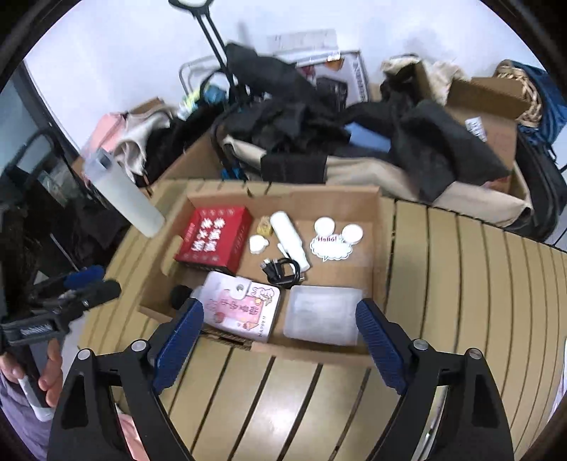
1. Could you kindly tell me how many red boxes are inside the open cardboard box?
There is one red box inside the open cardboard box.
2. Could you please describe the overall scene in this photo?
An open cardboard box holding an assortment of small items sits on a slatted, light wood-coloured surface. Behind it is a cluttered pile of dark and beige fabric, bags and more boxes. Black gripper jaws with blue parts reach in from the bottom of the picture, and a hand holding a similar black device is visible at the left.
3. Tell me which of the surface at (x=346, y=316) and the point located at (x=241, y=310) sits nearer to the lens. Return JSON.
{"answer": "surface at (x=346, y=316)"}
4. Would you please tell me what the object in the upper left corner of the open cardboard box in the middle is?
It is a red box with white markings on its top.
